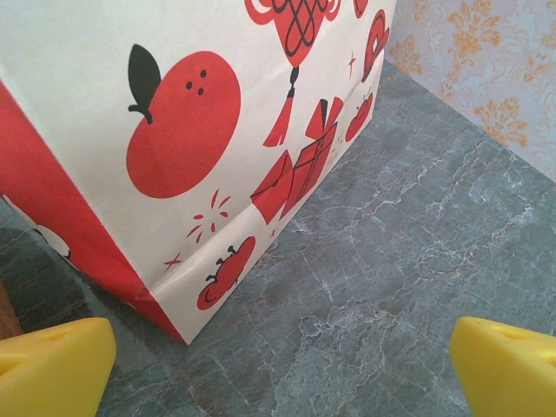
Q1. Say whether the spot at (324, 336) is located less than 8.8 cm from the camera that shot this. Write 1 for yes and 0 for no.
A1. 0

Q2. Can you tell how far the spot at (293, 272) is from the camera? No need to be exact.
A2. Roughly 18 cm.

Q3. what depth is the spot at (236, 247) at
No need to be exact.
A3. Roughly 15 cm.

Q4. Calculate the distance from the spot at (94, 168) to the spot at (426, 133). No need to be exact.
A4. Roughly 24 cm.

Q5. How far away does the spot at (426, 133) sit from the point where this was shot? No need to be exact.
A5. Roughly 26 cm.

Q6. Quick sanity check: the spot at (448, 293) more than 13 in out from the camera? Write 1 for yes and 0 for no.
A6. 0

